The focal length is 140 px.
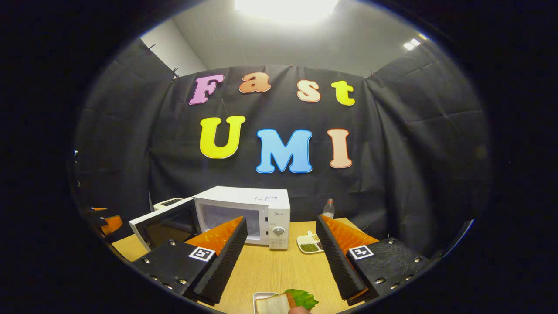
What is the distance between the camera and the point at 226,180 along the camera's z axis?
0.814 m

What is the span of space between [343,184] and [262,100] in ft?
2.766

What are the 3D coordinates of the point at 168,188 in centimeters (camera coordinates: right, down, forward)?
(-83.9, 24.2, 77.0)

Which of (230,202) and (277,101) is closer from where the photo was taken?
(230,202)

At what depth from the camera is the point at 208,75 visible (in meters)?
0.855

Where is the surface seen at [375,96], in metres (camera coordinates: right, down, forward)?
(0.769, -0.584, 0.823)

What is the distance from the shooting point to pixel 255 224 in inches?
21.48

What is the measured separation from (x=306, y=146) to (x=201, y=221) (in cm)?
74.8

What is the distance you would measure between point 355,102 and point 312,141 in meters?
0.543

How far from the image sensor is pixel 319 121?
88.4 cm

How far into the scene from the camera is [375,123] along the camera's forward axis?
84.1cm

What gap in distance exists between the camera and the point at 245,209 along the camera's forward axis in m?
0.486

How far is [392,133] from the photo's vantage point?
71.9 cm

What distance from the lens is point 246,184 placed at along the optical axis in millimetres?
823

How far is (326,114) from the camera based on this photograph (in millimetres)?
890

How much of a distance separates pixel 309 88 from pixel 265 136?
21.41 inches

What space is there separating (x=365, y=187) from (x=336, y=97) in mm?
787

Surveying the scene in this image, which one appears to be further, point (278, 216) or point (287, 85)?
point (287, 85)

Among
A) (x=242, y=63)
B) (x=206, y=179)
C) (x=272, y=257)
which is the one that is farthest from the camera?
(x=242, y=63)

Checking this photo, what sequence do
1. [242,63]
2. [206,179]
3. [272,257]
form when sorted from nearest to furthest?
[272,257]
[206,179]
[242,63]

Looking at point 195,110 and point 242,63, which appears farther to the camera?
point 242,63

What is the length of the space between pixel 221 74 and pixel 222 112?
43.7 cm

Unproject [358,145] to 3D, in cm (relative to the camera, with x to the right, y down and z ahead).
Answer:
(55.2, -11.6, 87.2)
